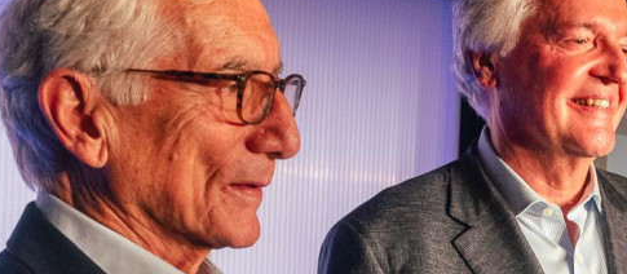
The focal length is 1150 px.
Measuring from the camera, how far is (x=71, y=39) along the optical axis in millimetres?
1221

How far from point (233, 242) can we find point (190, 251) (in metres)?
0.05

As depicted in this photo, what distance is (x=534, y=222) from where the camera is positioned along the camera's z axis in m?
1.80

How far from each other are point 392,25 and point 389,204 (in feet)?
8.28

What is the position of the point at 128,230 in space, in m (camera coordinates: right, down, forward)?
(-0.19, 0.10, 1.23)

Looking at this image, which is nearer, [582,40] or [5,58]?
[5,58]

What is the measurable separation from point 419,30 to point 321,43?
1.61ft

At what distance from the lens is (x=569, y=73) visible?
1.82 meters

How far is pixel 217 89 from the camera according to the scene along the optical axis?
1257 millimetres

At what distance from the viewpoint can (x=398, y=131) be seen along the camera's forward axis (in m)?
4.24

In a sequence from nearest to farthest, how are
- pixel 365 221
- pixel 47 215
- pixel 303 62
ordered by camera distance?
pixel 47 215
pixel 365 221
pixel 303 62

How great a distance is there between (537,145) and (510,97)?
0.09 m

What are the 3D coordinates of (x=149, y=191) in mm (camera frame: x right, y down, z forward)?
(-167, 57, 1227)

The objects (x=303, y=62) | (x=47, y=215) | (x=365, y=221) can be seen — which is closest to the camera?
(x=47, y=215)

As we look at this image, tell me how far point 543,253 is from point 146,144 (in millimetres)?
781

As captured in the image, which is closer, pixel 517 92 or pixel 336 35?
pixel 517 92

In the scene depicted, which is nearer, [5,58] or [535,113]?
[5,58]

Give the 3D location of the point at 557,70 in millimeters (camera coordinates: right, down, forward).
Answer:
(391, -108, 1825)

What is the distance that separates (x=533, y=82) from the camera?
6.02 ft

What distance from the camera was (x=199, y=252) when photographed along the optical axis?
1297 mm

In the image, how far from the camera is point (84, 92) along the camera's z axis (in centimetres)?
122

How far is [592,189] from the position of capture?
184cm

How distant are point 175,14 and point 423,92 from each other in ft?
10.2
